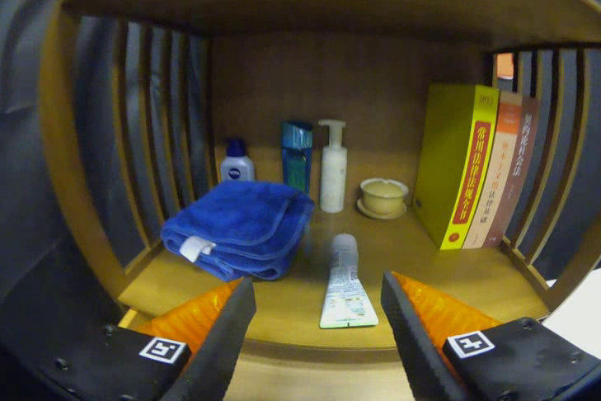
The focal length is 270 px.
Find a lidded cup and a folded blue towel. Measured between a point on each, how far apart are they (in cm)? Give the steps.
Lidded cup: pixel (384, 196), depth ≈ 45.4 cm
Folded blue towel: pixel (240, 228), depth ≈ 32.7 cm
Difference across the image ≈ 21.6 cm
Depth difference = 45.4 - 32.7 = 12.7 cm
Straight-line distance = √(difference across the image² + depth difference²) = √(21.6² + 12.7²) = 25.1 cm
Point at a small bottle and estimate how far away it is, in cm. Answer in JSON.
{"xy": [237, 162], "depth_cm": 49.8}
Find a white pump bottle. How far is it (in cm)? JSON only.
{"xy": [333, 166], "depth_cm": 48.5}
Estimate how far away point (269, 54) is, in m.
0.459
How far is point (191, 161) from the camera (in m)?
0.447
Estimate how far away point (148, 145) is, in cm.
31.8
